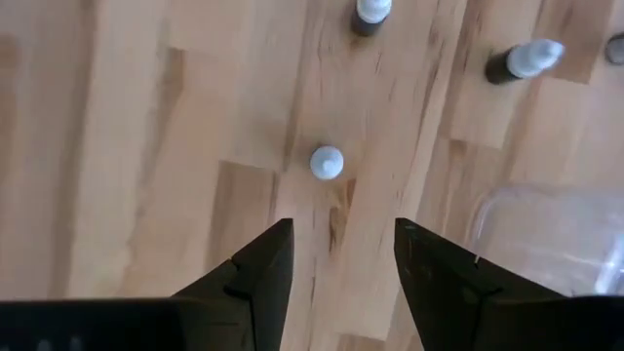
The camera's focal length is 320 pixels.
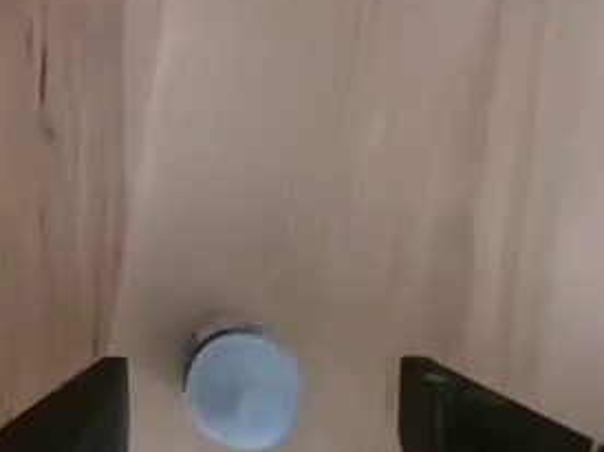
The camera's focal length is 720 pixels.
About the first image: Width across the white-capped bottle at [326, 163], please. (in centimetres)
1.9 cm
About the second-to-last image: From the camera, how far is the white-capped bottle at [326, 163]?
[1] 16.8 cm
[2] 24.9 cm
1
